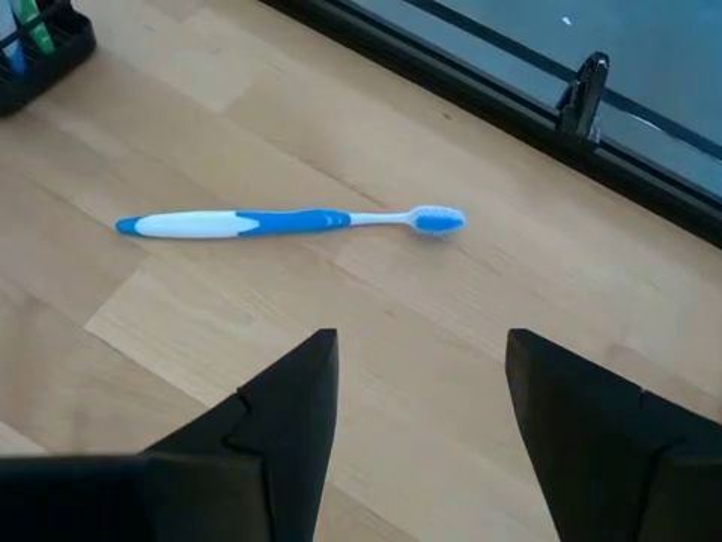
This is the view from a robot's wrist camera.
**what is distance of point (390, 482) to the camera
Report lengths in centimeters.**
21.8 cm

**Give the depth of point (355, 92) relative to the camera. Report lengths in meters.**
0.315 m

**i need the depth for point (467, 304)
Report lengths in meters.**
0.260 m

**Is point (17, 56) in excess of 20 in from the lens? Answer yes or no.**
No

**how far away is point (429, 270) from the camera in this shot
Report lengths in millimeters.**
266 mm

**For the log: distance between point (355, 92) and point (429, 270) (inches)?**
5.2 in

